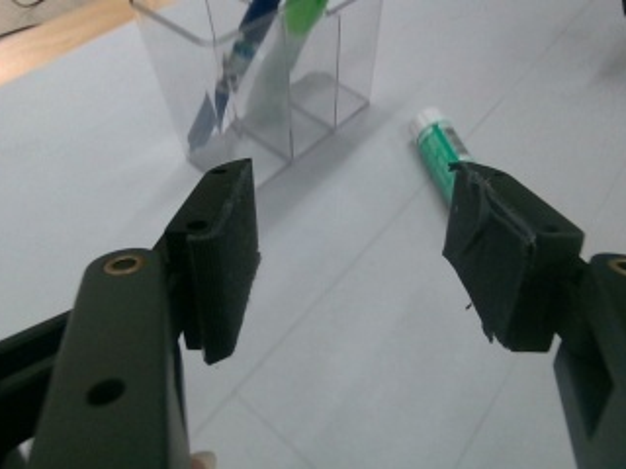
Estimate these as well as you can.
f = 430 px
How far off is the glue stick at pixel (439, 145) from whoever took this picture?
It's about 24.8 cm away.

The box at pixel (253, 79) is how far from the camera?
20.2 cm from the camera.

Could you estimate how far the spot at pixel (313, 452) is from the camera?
About 17.7 cm from the camera.

